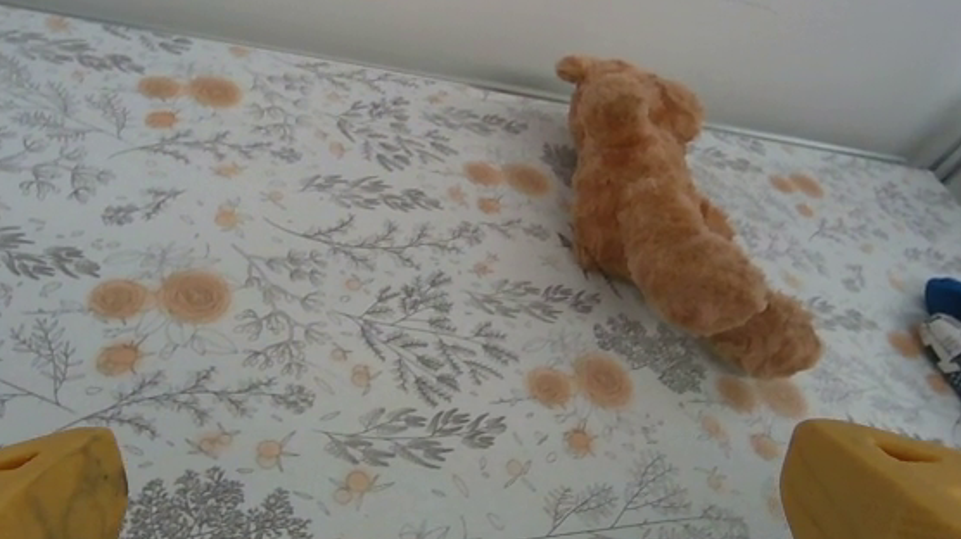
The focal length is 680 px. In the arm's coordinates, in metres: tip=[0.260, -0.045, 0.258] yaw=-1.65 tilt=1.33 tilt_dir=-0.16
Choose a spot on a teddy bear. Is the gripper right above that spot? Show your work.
Teddy bear: pixel (647, 230)
Where the gripper would land: below the picture
Offset right in the picture ≈ 0.186 m
Offset up in the picture ≈ 0.282 m
Picture right, in the arm's axes = (cos(yaw), sin(yaw)) = (cos(-1.65), sin(-1.65)) = (-0.079, -0.997)
Picture up, in the arm's axes = (-sin(yaw), cos(yaw)) = (0.997, -0.079)
Move = offset right × picture right + offset up × picture up = 0.186 × (-0.079, -0.997) + 0.282 × (0.997, -0.079) = (0.266, -0.208) m
Target = tip + move = (0.260, -0.045) + (0.266, -0.208) = (0.526, -0.253) m
Length of the move = √(0.266² + (-0.208)²) = 0.338 m
Lined up (within 0.02 m)? 0.338 ≥ 0.02, so no
